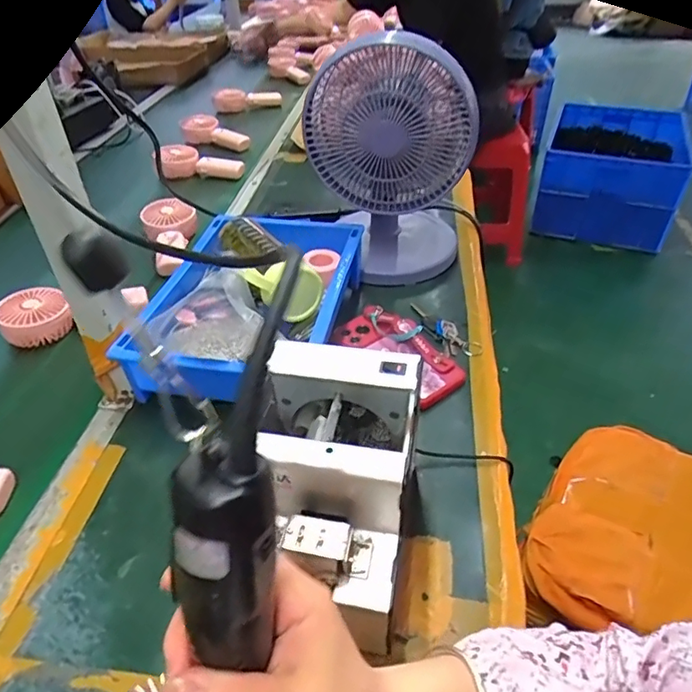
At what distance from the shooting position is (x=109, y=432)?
57.1 cm

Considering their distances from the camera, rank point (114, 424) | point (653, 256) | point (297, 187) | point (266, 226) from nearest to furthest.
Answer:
point (114, 424) → point (266, 226) → point (297, 187) → point (653, 256)

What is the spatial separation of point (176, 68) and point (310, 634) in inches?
60.00

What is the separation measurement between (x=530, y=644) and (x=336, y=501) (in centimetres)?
15.1

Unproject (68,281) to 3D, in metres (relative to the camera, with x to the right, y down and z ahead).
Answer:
(-0.267, -0.062, 0.521)

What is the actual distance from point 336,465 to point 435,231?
0.552 metres

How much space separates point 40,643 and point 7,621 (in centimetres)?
3.7

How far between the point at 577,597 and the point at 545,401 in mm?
1087

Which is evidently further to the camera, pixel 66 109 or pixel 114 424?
pixel 66 109

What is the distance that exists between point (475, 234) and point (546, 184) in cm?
158.3

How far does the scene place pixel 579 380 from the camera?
1.788m

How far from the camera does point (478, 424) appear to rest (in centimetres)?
56.8

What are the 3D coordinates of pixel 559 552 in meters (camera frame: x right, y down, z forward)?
(0.252, 0.243, 0.641)

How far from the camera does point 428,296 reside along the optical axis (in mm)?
756

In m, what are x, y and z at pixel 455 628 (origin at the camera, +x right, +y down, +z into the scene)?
(0.085, 0.217, 0.418)

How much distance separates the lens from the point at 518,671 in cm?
31.3

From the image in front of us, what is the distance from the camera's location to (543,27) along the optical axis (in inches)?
75.97

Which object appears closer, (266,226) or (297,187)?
(266,226)

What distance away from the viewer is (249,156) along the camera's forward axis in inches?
45.87

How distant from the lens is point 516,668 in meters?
0.314

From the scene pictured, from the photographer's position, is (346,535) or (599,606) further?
(599,606)

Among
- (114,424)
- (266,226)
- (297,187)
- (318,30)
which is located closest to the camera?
(114,424)

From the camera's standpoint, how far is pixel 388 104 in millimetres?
614
